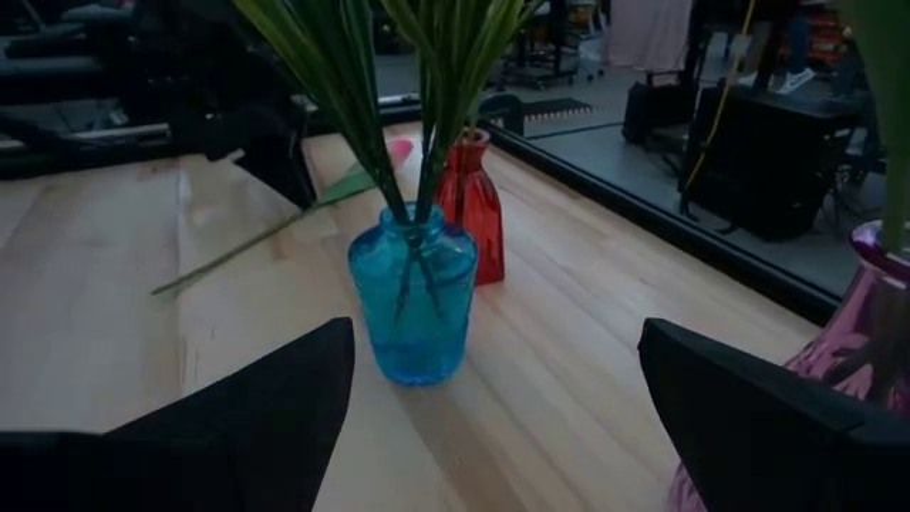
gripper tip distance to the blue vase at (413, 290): 13.2 cm
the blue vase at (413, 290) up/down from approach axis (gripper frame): 4.3 cm down
